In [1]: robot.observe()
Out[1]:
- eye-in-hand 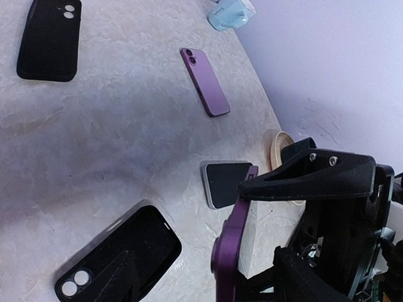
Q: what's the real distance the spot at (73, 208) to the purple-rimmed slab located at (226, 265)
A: 0.177 m.
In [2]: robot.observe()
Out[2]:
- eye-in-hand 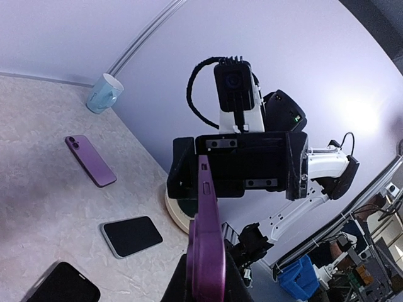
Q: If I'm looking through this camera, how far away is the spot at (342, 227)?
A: 0.690 m.
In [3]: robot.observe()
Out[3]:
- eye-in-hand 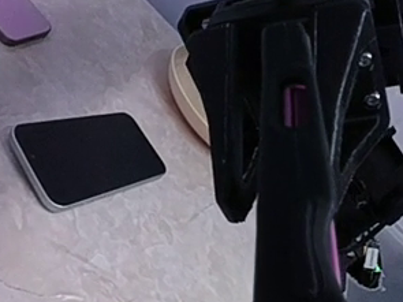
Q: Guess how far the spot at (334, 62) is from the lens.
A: 0.164 m.
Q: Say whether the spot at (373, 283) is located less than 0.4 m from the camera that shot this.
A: No.
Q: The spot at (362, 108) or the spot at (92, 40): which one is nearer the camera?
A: The spot at (362, 108).
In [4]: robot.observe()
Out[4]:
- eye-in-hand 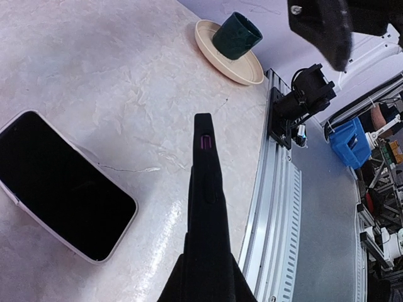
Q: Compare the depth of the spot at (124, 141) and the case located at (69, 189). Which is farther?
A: The spot at (124, 141).
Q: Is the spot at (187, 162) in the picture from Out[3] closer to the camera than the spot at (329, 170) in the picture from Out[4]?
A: Yes.
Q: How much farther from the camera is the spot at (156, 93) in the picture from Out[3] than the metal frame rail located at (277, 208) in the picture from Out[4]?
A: 0.185 m.
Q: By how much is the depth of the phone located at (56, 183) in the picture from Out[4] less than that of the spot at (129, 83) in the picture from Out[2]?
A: 0.658 m.
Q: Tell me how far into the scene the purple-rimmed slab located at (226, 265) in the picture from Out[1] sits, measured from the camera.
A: 0.081 m.
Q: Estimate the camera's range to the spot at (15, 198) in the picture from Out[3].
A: 0.310 m.
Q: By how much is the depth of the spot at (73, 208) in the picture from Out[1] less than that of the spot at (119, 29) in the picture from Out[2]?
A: 0.453 m.
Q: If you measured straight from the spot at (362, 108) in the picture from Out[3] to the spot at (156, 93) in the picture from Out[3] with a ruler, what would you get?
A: 0.364 m.
